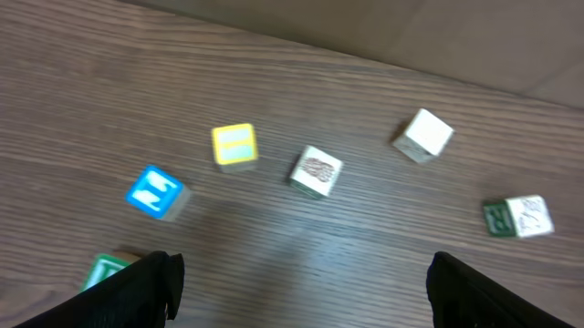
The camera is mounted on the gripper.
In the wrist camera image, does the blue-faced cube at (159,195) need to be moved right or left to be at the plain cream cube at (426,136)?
right
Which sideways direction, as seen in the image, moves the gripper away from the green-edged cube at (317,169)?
left
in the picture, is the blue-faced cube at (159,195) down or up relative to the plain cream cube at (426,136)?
down
